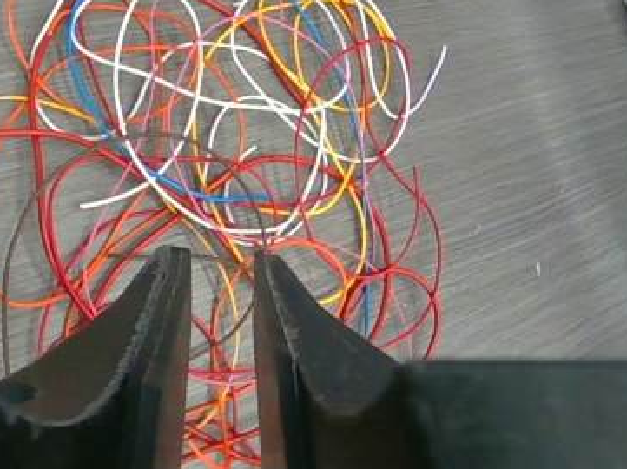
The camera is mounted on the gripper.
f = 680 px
Roughly how far is point (21, 145) from point (475, 4) in the actual scene in cm? Leave out the unit.
30.4
Tell me which of point (391, 447) and point (490, 96) sits nearer to the lens.
point (391, 447)
Depth of point (475, 4) from the viewer in cm? Leave out the unit.
44.5
i need the depth for point (91, 14)
Give it in cm. Leave out the unit.
30.1
Estimate depth: point (21, 145). Give it in cm. Leave out the unit.
27.8
distance point (391, 447) and point (369, 33)
Give it in cm. Leave out the unit.
37.6
How far away from the viewer does point (369, 33) sit in cm? Leave out the unit.
39.1
